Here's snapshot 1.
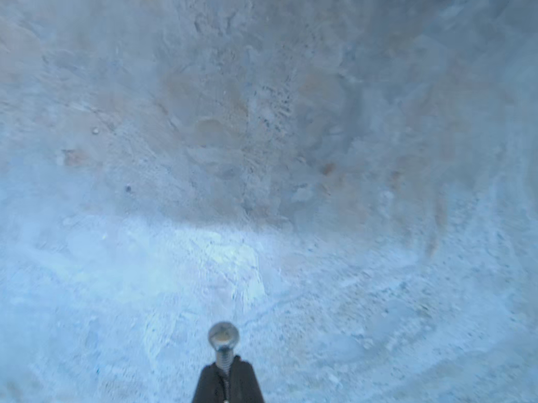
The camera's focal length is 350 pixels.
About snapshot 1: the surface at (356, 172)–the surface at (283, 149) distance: 30 millimeters
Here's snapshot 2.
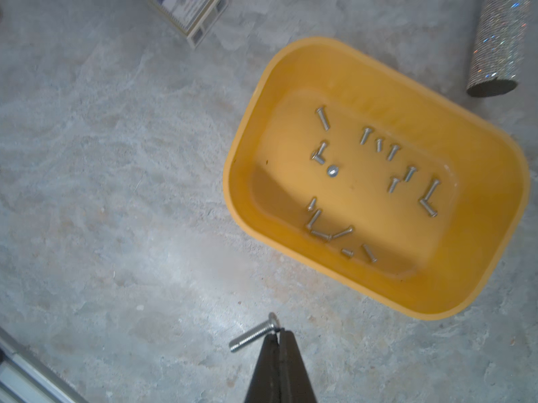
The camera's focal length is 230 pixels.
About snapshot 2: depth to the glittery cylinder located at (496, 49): 215 millimeters
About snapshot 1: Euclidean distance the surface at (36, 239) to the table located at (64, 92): 55 millimeters
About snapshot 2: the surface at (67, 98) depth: 271 millimeters
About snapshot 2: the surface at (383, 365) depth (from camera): 260 millimeters
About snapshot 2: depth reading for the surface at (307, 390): 61 millimeters
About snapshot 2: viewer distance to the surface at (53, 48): 270 millimeters
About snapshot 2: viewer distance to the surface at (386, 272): 254 millimeters
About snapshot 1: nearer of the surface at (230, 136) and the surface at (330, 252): the surface at (230, 136)
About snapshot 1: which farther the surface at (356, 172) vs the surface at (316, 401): the surface at (316, 401)
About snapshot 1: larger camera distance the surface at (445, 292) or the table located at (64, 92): the surface at (445, 292)
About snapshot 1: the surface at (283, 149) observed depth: 131 millimeters
